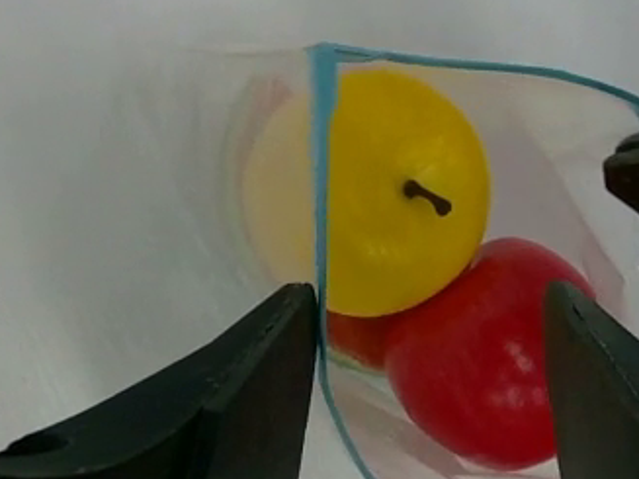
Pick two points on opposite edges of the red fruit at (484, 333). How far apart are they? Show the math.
True size ≈ 7.2 cm
Edge pixels: (456, 452), (508, 239)
Size in the image = √((508 - 456)² + (452 - 239)²) = 219 px
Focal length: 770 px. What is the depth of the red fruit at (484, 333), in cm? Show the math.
Depth = focal length · true size / size in the image = 770 · 7.2 / 219 = 25.3 cm
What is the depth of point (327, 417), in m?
0.33
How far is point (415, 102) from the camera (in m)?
0.23
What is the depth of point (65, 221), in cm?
30.3
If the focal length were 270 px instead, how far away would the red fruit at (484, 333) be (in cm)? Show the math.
Depth = focal length · true size / size in the image = 270 · 7.2 / 219 = 8.9 cm
